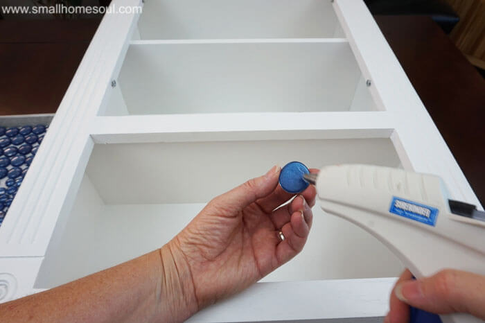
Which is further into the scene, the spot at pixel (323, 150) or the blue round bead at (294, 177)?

spot at pixel (323, 150)

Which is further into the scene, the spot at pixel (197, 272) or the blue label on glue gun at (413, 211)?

spot at pixel (197, 272)

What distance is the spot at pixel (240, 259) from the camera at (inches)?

12.5

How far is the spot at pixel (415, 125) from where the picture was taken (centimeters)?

38.3

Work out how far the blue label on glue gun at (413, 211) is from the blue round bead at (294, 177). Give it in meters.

0.098

